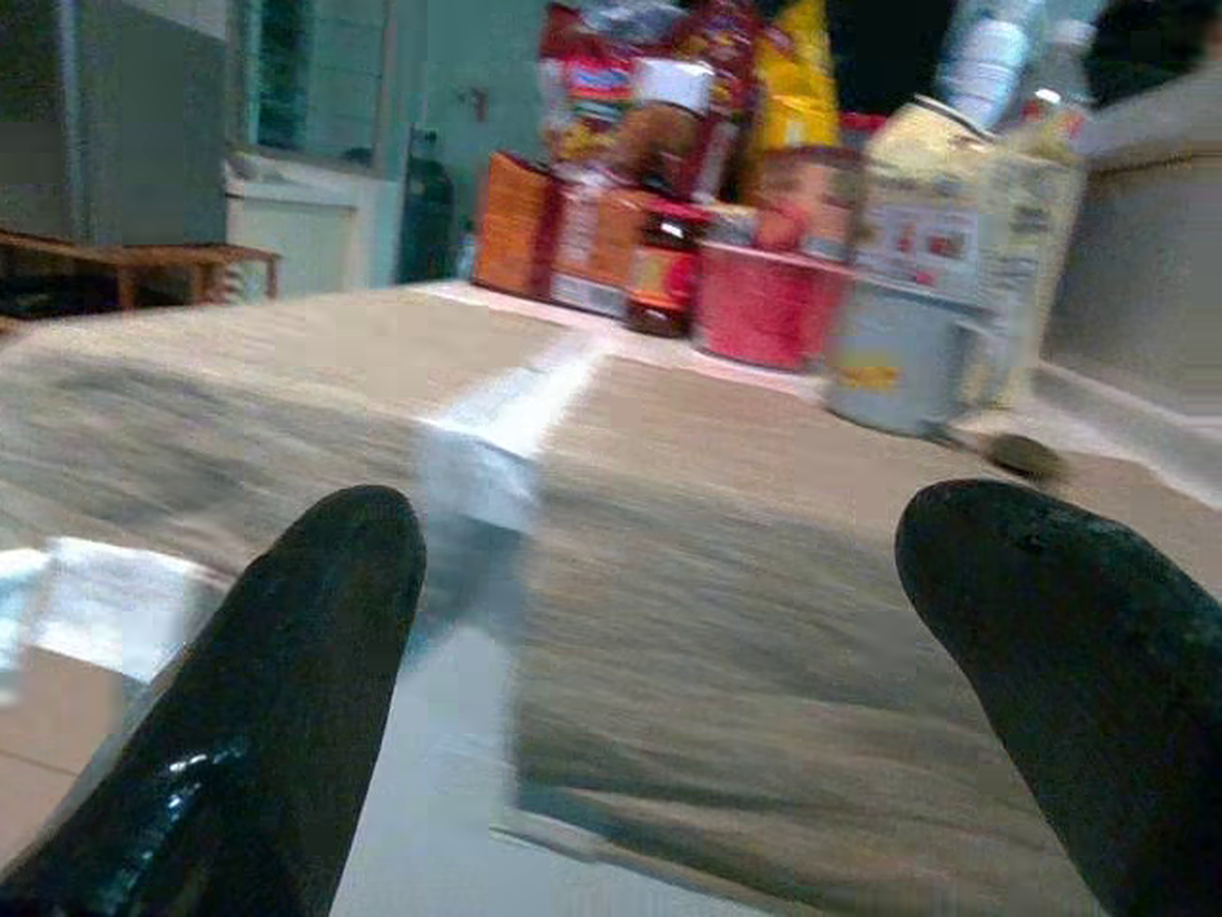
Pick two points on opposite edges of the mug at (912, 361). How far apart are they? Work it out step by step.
Physical size ~ 9.6 cm
Endpoints: (832, 342), (1001, 384)
Apparent size = sqrt((1001 - 832)**2 + (384 - 342)**2) = 174 px
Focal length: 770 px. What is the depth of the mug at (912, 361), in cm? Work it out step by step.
Depth = focal length * physical size / apparent size = 770 * 9.6 / 174 = 42.5 cm
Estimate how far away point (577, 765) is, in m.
0.320
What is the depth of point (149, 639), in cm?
33.2
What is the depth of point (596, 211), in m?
0.679
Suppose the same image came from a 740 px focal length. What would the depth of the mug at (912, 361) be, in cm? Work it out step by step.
Depth = focal length * physical size / apparent size = 740 * 9.6 / 174 = 40.8 cm
